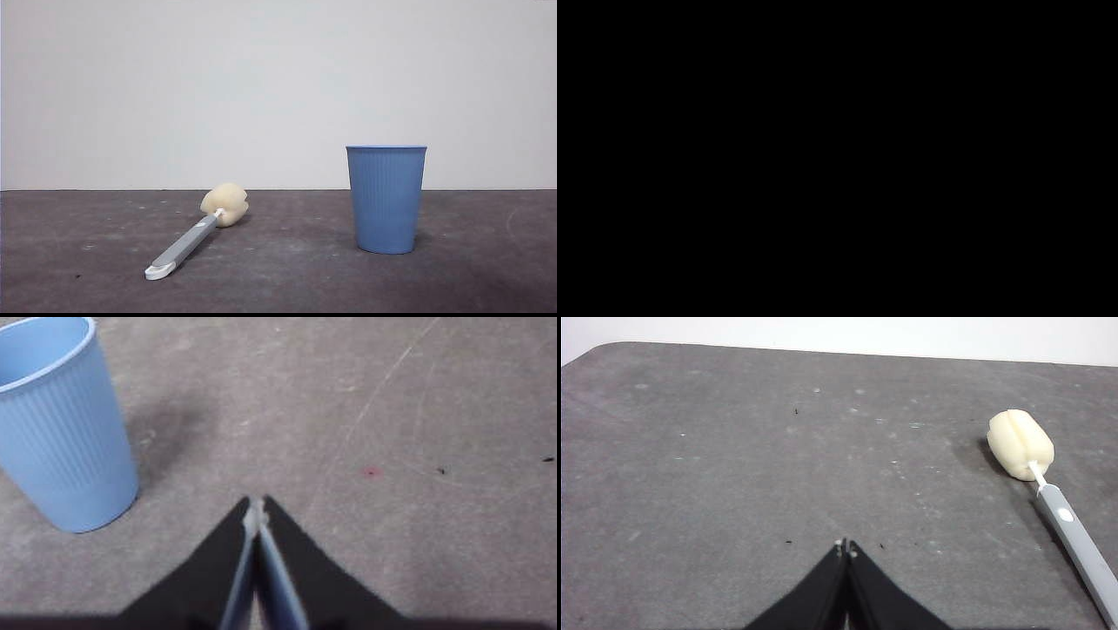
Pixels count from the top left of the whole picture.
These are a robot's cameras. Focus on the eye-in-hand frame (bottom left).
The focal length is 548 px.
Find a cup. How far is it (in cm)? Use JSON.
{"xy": [45, 419], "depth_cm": 26.7}
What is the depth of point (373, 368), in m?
0.378
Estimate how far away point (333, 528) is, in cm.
27.3
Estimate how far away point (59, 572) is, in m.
0.293
